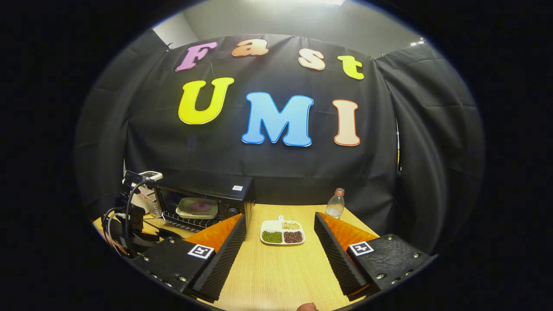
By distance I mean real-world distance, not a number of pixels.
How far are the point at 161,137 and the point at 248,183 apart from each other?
2.069 feet

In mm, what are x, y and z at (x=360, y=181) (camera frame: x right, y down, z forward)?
(482, 145, 688)

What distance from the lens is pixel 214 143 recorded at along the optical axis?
0.616m

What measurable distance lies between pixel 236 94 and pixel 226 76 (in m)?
0.157

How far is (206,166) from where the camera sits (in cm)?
62.6

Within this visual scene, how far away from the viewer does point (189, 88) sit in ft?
1.850

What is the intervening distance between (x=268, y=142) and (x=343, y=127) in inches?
15.88

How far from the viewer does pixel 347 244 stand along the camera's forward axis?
0.071 metres

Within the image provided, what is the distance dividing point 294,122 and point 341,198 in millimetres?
438

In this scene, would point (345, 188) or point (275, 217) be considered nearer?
point (275, 217)

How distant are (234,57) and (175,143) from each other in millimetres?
657

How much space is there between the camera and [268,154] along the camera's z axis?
2.107ft

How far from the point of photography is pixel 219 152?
0.623 meters

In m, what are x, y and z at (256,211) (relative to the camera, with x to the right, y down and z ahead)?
(-0.096, 0.274, 0.585)

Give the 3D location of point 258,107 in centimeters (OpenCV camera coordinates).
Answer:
(-9.2, -28.0, 61.2)

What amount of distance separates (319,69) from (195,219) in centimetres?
100.9

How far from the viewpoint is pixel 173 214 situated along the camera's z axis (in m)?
0.344

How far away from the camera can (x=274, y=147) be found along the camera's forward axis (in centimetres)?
64.2

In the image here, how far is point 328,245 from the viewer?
0.085m
